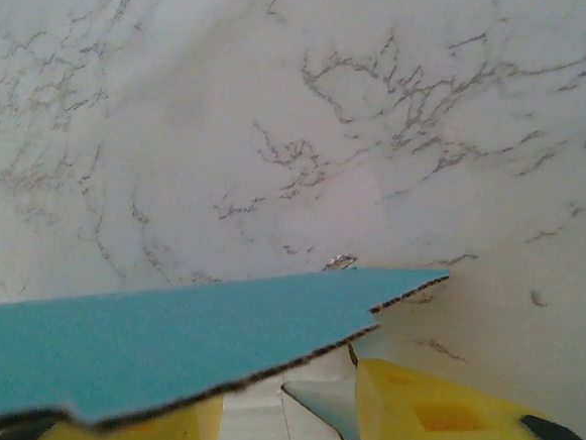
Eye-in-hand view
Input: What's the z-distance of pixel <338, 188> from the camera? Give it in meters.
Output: 0.112
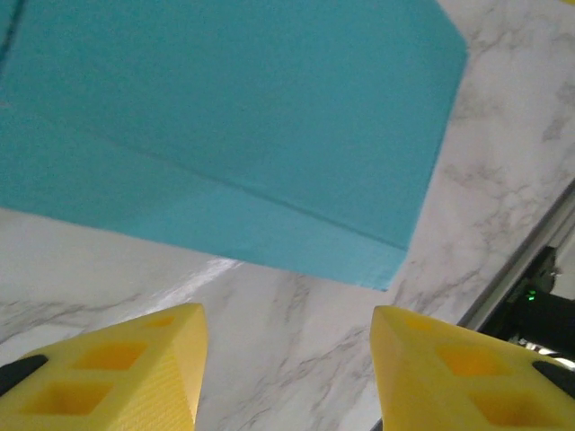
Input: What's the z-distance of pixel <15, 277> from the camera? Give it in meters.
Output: 0.118
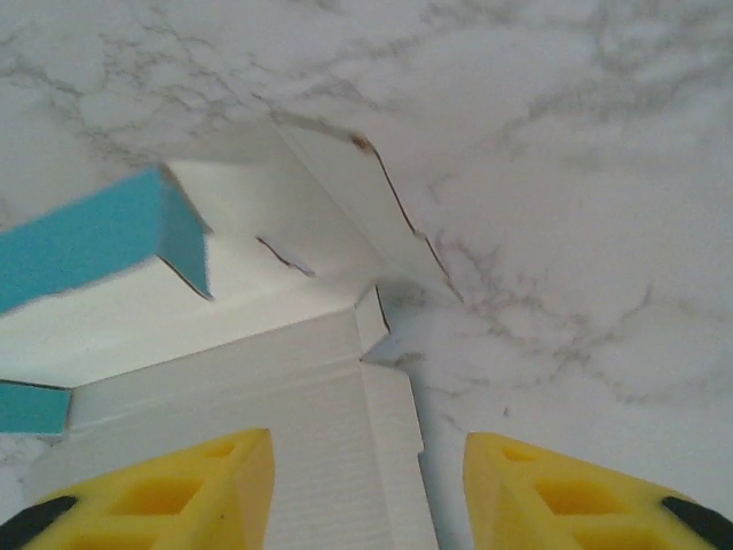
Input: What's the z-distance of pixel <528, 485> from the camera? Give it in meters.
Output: 0.067
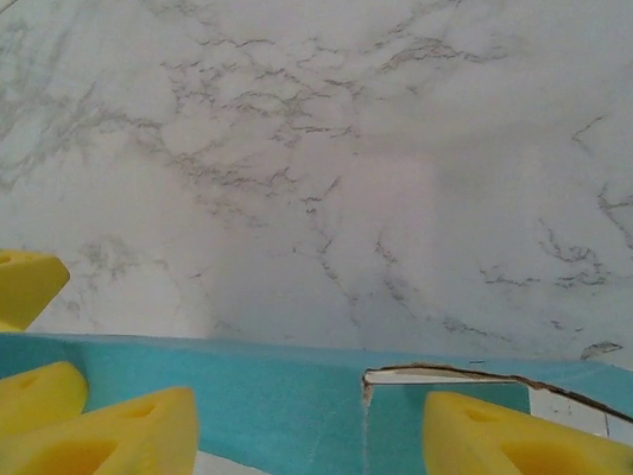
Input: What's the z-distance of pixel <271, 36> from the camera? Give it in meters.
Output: 0.307
